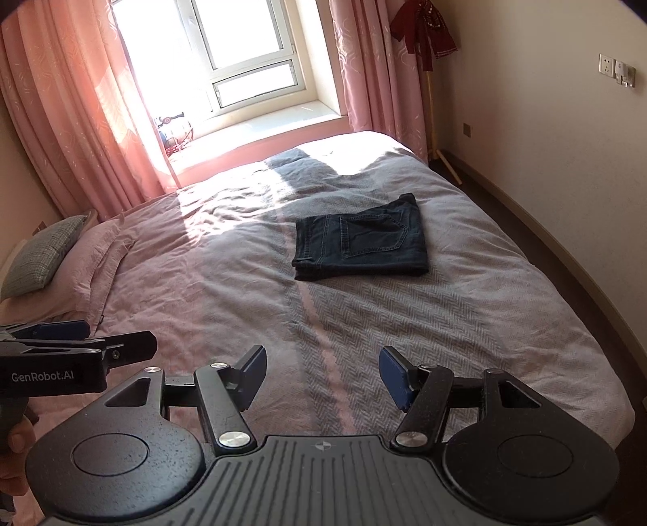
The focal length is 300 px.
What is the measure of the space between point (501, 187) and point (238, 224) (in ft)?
5.44

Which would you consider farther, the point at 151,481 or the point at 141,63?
the point at 141,63

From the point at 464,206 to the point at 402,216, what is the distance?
0.17 m

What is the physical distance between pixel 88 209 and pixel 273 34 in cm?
191.5

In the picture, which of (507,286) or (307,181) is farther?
(307,181)

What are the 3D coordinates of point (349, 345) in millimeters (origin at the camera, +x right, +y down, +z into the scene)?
(63, 128, 551)

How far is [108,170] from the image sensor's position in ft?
4.71

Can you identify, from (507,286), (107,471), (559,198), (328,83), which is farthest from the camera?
(328,83)

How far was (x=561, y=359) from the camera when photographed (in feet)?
1.23

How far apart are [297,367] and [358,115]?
5.291 feet

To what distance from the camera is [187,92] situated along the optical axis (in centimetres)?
192.5

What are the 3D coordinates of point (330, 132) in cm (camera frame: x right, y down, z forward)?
(9.7, -96.2, 183.8)

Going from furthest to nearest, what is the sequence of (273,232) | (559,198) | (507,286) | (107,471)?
(559,198)
(273,232)
(507,286)
(107,471)

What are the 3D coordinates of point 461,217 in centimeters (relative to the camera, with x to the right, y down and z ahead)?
(36.4, -14.8, 67.7)

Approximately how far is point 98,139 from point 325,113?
1.53 meters

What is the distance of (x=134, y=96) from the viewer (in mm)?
1239

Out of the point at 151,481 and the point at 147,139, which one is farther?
the point at 147,139

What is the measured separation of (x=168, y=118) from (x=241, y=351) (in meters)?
2.08

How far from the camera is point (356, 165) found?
3.280 feet

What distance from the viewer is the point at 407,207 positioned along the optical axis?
2.427 feet

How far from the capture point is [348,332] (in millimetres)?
571

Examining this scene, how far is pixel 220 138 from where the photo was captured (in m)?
2.01

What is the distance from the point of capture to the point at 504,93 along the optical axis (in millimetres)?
1163
